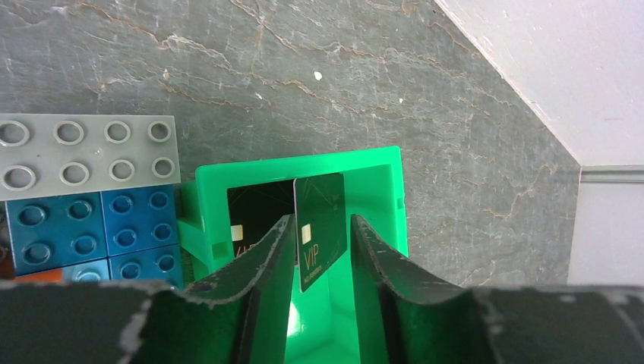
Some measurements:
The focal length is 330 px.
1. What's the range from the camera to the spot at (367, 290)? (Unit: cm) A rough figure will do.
Depth: 9 centimetres.
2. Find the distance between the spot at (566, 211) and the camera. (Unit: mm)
Looks like 608 millimetres.
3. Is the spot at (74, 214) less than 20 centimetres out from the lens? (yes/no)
yes
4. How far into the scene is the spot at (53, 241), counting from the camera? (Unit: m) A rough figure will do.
0.14 metres or so.
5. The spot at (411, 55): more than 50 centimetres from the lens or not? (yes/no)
no
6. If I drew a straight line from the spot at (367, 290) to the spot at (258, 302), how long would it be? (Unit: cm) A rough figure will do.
It comes to 4 centimetres.
